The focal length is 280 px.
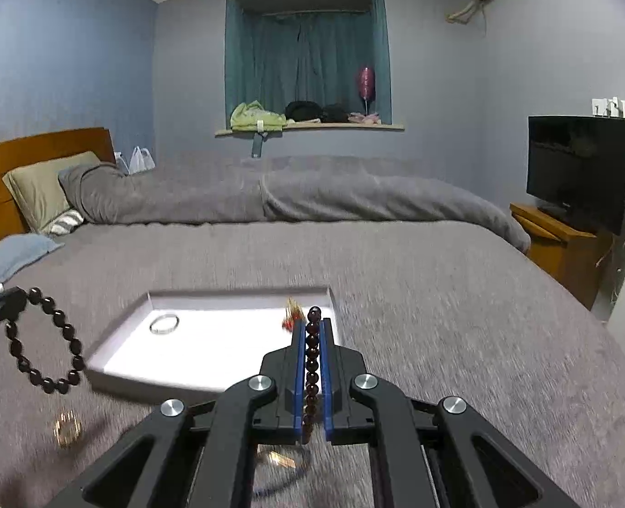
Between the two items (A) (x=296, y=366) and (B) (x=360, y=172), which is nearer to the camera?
(A) (x=296, y=366)

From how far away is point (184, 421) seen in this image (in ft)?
0.193

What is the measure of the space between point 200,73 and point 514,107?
2.571 meters

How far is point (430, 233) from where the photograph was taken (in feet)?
2.174

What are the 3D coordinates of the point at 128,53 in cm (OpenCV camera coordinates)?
(-157.9, -175.3, 156.7)

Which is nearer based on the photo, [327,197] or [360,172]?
[327,197]

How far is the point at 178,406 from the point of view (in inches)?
2.48

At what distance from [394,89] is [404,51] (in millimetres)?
393

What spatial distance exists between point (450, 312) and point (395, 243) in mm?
281

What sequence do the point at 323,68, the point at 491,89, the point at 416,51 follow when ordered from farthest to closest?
the point at 323,68
the point at 416,51
the point at 491,89

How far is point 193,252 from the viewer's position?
643 millimetres

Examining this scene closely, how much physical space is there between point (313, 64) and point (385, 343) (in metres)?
2.975

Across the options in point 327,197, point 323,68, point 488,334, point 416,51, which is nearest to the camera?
point 488,334

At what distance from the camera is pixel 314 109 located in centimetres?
225.9

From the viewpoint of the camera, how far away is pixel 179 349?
1.037ft

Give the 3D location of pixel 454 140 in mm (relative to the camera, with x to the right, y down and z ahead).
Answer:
(1258, -1013, 2122)

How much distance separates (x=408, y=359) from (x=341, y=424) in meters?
0.247

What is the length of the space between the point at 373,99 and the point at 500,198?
1572mm

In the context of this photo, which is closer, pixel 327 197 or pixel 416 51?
pixel 327 197

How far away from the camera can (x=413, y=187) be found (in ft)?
2.611

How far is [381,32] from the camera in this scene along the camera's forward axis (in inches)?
71.44

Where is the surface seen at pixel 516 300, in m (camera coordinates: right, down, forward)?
(0.320, 0.070, 0.353)

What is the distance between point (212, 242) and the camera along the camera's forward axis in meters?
0.697
